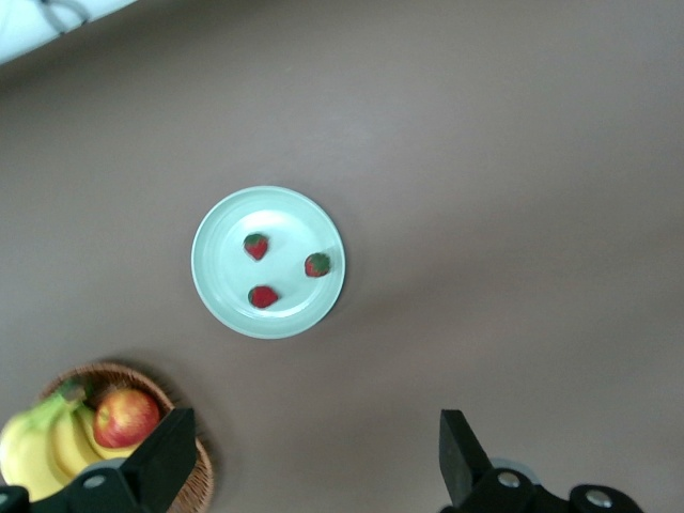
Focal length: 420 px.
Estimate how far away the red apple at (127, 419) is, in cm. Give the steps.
Physical size ≈ 7.3 cm
Endpoints: (124, 388), (130, 447)
Apparent size = sqrt((130 - 124)^2 + (447 - 388)^2) = 59 px
Distance from the camera = focal length * physical size / apparent size = 420 * 7.3 / 59 = 52.0 cm
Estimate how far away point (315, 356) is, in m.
0.575
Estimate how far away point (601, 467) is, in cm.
59.4
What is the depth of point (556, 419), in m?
0.585
